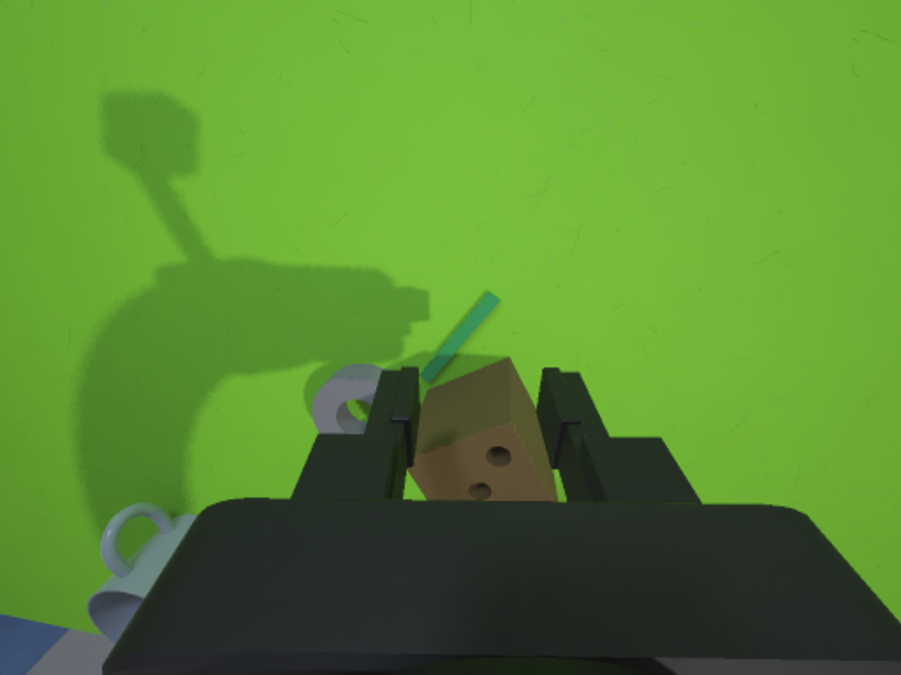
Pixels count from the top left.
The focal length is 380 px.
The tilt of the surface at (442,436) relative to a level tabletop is 89°.
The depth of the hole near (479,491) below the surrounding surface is 0.009 m.
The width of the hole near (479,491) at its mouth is 0.012 m.
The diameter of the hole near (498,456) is 0.013 m.
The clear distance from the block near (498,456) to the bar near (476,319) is 0.006 m.
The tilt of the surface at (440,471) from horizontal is 0°.
